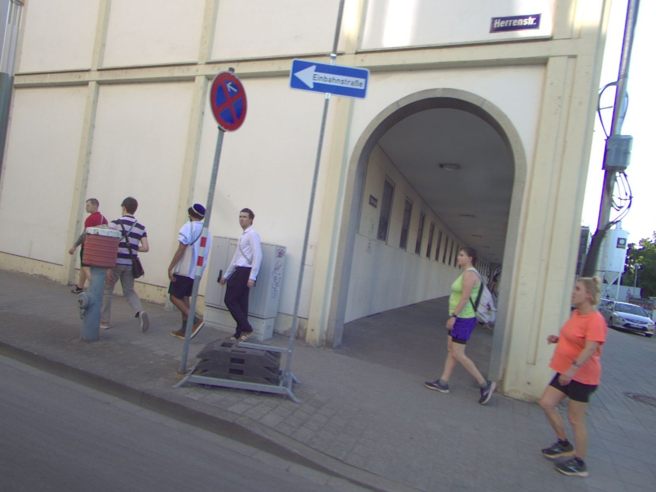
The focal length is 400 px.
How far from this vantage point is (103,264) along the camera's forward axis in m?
4.78

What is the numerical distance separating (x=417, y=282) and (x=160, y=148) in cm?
1110

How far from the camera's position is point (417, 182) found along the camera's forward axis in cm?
1208

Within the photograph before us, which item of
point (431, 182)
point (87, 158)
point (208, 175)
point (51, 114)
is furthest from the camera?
point (431, 182)

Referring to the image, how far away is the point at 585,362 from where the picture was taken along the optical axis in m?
3.34

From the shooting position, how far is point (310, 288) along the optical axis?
20.2 ft

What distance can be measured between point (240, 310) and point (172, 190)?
10.2 ft

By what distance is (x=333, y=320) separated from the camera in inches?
238

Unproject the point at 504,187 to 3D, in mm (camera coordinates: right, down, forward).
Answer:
(4805, -1520, 11330)

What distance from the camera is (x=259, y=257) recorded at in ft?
18.1

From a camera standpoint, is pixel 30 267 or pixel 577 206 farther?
pixel 30 267

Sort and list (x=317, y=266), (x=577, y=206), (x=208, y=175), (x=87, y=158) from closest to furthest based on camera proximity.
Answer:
(x=577, y=206)
(x=317, y=266)
(x=208, y=175)
(x=87, y=158)

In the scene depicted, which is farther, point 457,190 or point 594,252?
point 457,190

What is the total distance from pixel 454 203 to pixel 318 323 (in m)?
10.2

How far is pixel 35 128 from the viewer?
29.1ft

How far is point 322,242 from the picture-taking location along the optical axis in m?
6.15

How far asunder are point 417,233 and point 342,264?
9180mm

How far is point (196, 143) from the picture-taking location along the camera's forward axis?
716cm

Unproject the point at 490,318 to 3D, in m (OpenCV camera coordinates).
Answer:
(1.87, 0.80, 4.72)

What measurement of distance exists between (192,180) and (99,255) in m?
2.72

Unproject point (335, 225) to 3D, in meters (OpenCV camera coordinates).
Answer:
(0.10, -0.30, 6.12)

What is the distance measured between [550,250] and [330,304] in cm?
299

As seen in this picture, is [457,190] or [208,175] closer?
[208,175]
